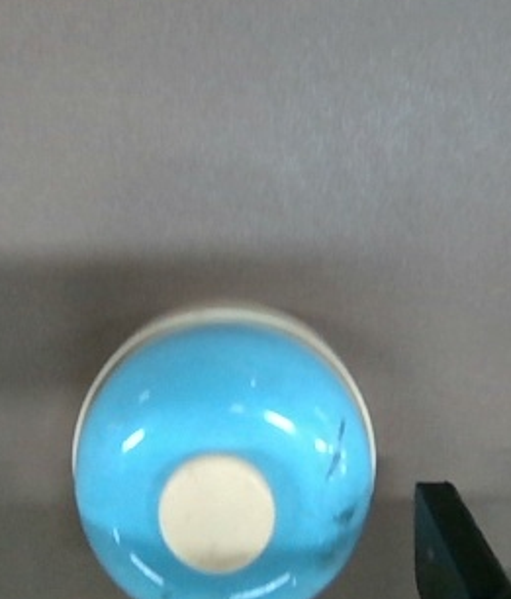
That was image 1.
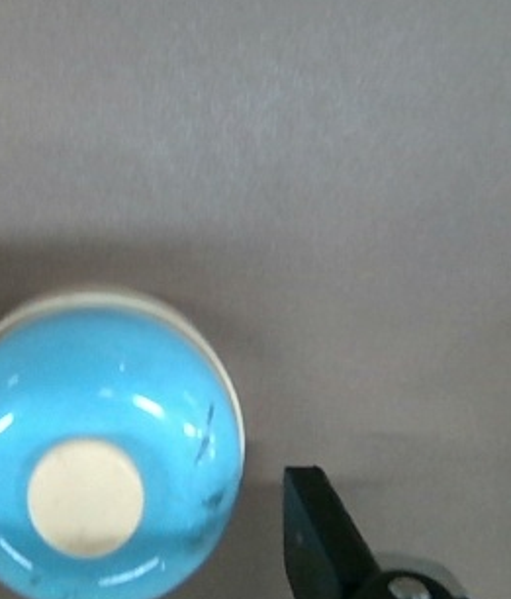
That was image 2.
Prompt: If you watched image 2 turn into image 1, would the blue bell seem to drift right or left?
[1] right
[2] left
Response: 1

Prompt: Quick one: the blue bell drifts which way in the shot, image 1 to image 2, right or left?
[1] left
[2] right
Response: 1

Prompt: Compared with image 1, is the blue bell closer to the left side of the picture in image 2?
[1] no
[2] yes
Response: 2

